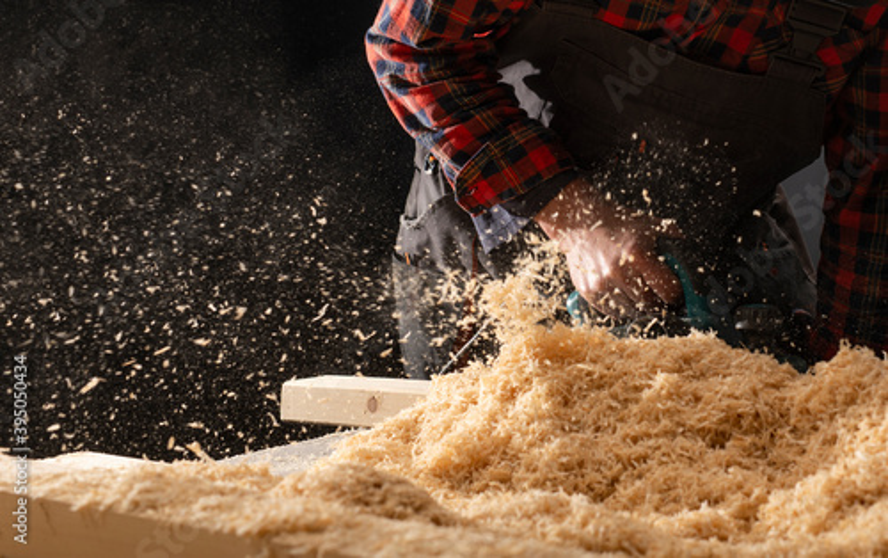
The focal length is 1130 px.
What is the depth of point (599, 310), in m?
1.068
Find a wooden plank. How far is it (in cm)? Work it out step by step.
Location: (348, 398)
Endpoints: (281, 404), (427, 393)
Size in the image = √((427 - 281)² + (404 - 393)²) = 146 px
Actual size ≈ 14.0 cm
Distance = focal length × actual size / size in the image = 1130 × 14.0 / 146 = 108.4 cm
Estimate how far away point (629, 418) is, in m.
0.836
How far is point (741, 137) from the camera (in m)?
1.182
